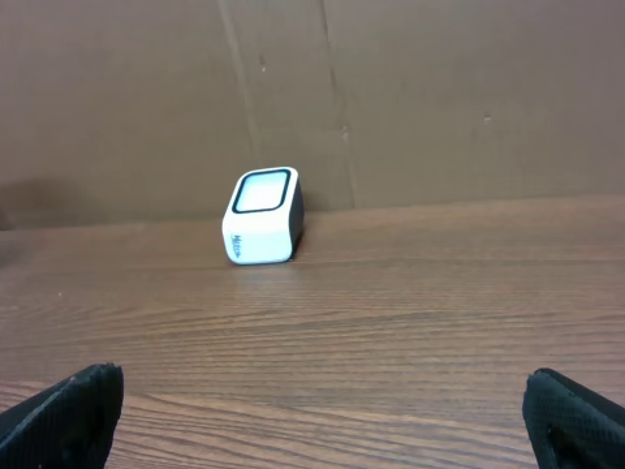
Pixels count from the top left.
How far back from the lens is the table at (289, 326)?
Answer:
The distance between the lens and the table at (289, 326) is 41.7cm.
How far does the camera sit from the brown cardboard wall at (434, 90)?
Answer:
The distance between the camera and the brown cardboard wall at (434, 90) comes out to 53.7cm.
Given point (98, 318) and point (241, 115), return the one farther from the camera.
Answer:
Of the pair point (98, 318) and point (241, 115), the one farther out is point (241, 115).
